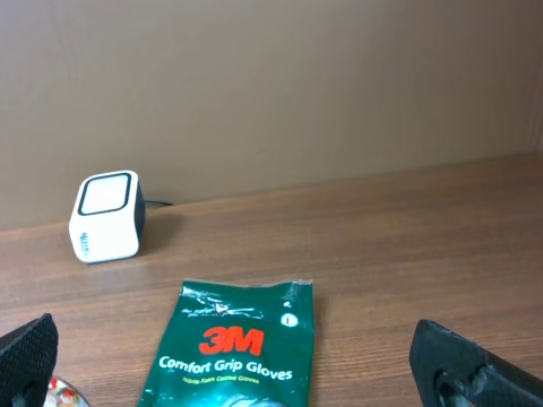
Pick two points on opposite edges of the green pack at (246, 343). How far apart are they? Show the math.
Real span ≈ 13.3 cm
Opposite edges: (161, 343), (312, 343)
Span in pixels = 312 - 161 = 151 px
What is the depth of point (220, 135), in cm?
59.4
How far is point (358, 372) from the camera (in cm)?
29.2
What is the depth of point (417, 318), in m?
0.333
